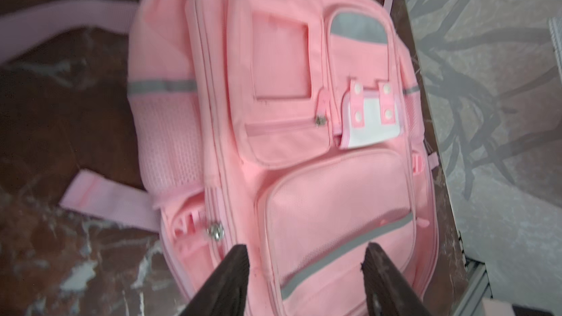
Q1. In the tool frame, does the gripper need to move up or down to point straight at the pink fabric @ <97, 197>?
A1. down

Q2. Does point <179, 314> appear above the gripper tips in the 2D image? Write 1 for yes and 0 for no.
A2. 0

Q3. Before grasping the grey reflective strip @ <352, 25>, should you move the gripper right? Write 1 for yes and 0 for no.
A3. 1

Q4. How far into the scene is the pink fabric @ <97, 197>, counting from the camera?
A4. 7.0 inches

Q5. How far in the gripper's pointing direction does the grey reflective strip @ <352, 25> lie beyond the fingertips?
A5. 9.7 inches

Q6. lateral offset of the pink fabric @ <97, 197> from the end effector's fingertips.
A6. 6.5 inches left

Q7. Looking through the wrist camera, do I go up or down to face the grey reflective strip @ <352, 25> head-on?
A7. up

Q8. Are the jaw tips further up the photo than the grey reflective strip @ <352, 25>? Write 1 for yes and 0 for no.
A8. 0

